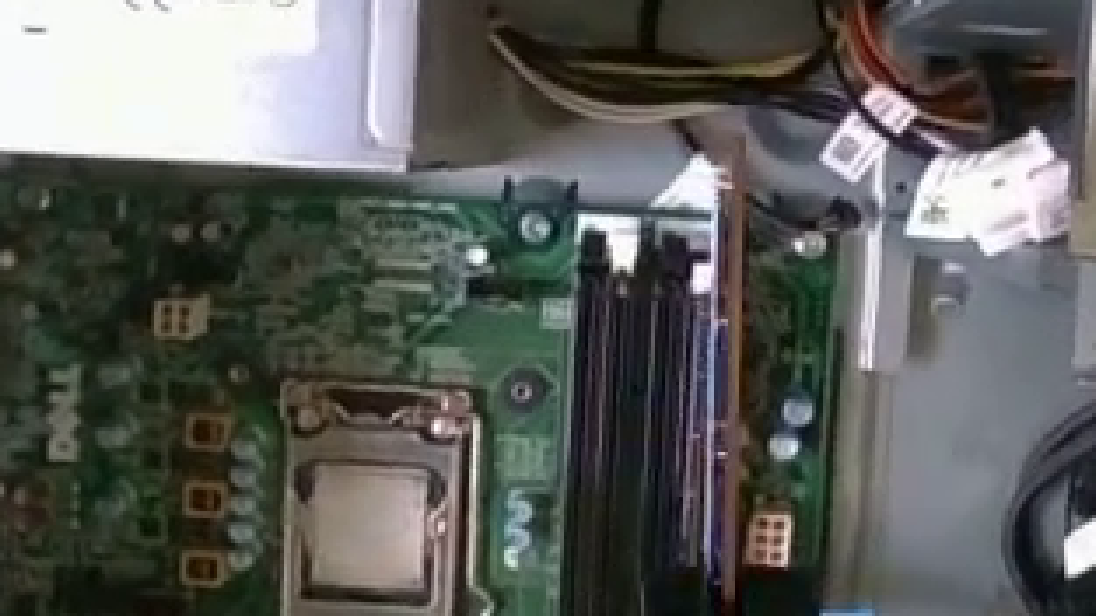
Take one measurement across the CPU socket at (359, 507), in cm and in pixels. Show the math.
Actual span ≈ 5.0 cm
Edge pixels: (285, 507), (474, 507)
Span in the image = 474 - 285 = 189 px
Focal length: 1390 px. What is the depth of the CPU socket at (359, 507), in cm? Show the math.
Distance = focal length * actual span / span in the image = 1390 * 5.0 / 189 = 36.8 cm
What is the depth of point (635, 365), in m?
0.36
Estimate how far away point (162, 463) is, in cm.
36.9
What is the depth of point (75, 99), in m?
0.22
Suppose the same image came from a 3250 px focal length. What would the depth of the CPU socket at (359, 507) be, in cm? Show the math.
Distance = focal length * actual span / span in the image = 3250 * 5.0 / 189 = 86.0 cm
